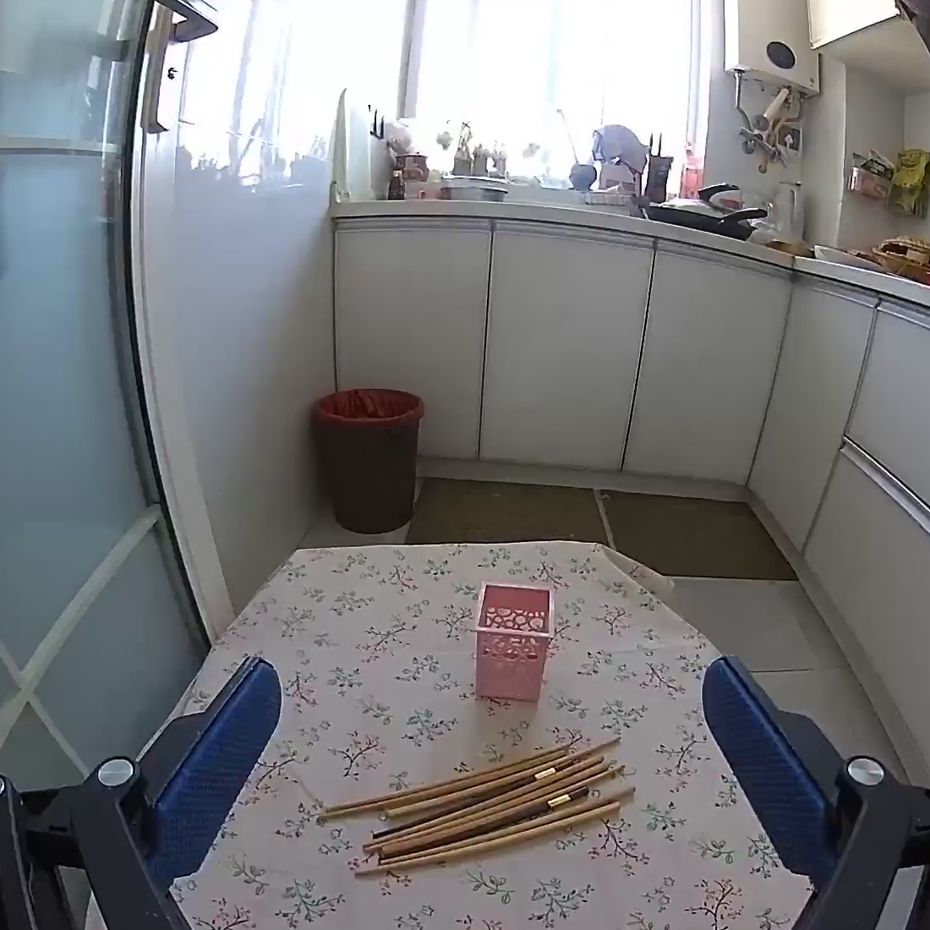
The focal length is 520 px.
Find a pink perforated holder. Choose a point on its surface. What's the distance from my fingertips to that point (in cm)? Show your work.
Where the fingertips would meet: pixel (493, 654), depth ≈ 13.1 cm
Pink perforated holder: pixel (501, 666), depth ≈ 50.4 cm
Forward = object depth - fingertip depth = 50.4 - 13.1 = 37.3 cm
Right of the fingertips ≈ 0.7 cm
Down from the fingertips ≈ 11.2 cm
Total distance = sqrt(forward^2 + right^2 + down^2) = sqrt(37.3^2 + 0.7^2 + 11.2^2) = 39.0 cm
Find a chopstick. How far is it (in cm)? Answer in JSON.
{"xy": [586, 811], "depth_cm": 41.0}
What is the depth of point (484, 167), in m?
1.51
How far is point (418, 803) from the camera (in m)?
0.41
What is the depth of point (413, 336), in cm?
126.2
